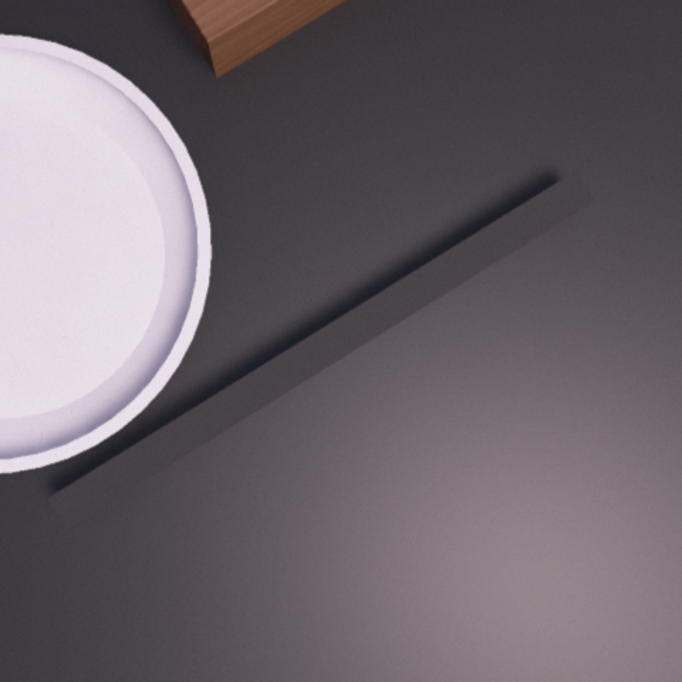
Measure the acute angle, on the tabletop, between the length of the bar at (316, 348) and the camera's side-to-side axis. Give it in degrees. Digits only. 32
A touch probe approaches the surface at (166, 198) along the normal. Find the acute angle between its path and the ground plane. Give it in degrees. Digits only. 62
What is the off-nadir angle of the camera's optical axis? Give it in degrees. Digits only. 5
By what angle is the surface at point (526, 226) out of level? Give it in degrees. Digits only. 0
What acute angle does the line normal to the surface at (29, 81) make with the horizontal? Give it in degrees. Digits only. 60
